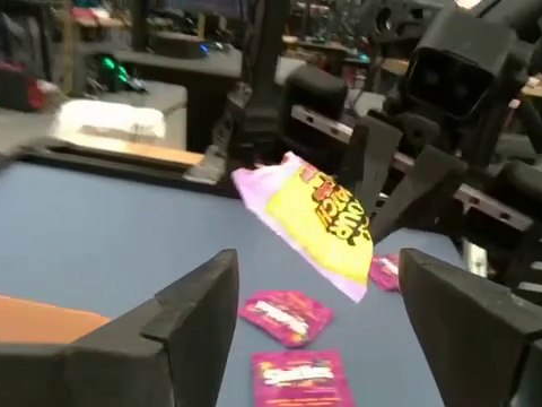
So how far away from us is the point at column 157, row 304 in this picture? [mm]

71 mm

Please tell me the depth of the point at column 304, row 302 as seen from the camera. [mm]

396 mm

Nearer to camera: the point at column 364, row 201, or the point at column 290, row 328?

the point at column 364, row 201

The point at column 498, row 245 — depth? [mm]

233 mm

